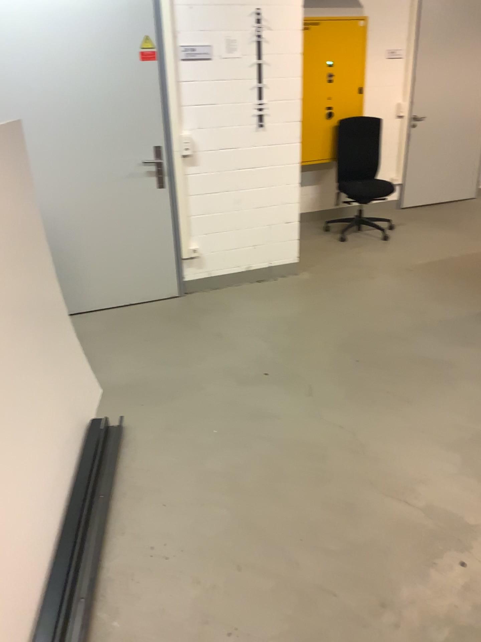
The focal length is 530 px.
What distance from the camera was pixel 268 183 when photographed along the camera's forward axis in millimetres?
4016

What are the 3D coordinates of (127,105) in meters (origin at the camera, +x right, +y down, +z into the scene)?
(-0.72, -1.35, 3.44)

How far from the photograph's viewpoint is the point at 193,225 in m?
3.93

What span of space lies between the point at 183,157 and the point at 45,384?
2077 mm

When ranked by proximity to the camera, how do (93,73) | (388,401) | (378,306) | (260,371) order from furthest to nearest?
1. (378,306)
2. (93,73)
3. (260,371)
4. (388,401)

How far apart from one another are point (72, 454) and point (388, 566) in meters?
1.32

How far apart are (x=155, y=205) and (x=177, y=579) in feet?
8.54

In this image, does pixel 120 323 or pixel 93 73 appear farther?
pixel 120 323

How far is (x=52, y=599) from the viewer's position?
1.69 metres

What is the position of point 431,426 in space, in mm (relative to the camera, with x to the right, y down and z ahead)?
(893, 523, 2475)

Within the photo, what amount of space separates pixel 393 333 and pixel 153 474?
1.83 m

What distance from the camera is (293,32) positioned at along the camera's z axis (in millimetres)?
3658

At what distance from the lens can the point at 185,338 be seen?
3402 mm

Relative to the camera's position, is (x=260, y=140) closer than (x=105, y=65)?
No

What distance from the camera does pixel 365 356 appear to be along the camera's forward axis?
10.2 feet

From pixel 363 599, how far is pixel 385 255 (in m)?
3.55

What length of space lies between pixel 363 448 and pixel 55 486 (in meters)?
1.29

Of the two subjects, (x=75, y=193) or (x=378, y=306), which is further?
(x=378, y=306)

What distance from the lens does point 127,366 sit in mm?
3086

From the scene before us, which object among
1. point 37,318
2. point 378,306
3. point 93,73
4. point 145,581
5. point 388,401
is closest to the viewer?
point 145,581

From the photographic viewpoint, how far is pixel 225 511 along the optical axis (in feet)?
6.70

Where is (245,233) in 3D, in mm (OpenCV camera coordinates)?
(47, -625, 4113)

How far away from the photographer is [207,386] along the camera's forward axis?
2.88 metres
